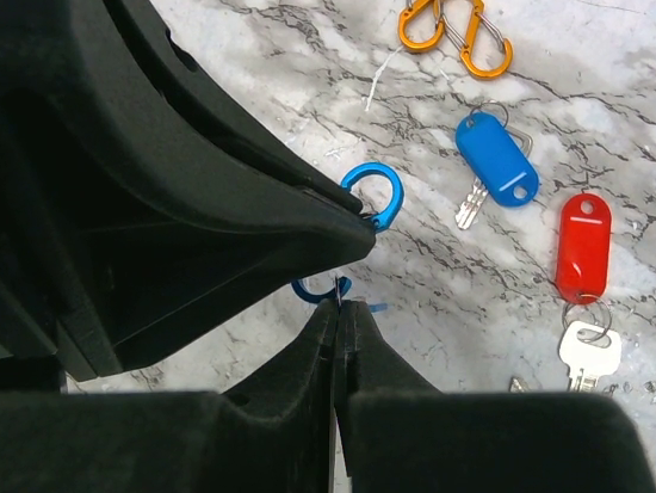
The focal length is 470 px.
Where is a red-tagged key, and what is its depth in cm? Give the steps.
Pixel: (585, 219)
Opposite edges: (579, 304), (588, 194)
Apparent size = √((588 − 579)² + (304 − 194)²) = 110 px
Physical size ≈ 4.8 cm
Depth = focal length × physical size / apparent size = 470 × 4.8 / 110 = 20.5 cm
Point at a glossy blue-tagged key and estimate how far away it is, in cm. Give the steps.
Pixel: (497, 161)
Opposite edges: (467, 118), (527, 202)
Apparent size = √((527 − 467)² + (202 − 118)²) = 103 px
Physical size ≈ 4.8 cm
Depth = focal length × physical size / apparent size = 470 × 4.8 / 103 = 21.9 cm
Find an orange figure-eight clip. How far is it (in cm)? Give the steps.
Pixel: (465, 42)
Opposite edges: (453, 44), (488, 20)
Apparent size = √((488 − 453)² + (44 − 20)²) = 42 px
Physical size ≈ 2.0 cm
Depth = focal length × physical size / apparent size = 470 × 2.0 / 42 = 22.4 cm
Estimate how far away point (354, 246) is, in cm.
13.9
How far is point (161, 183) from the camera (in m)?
0.060
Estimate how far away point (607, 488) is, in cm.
3.0
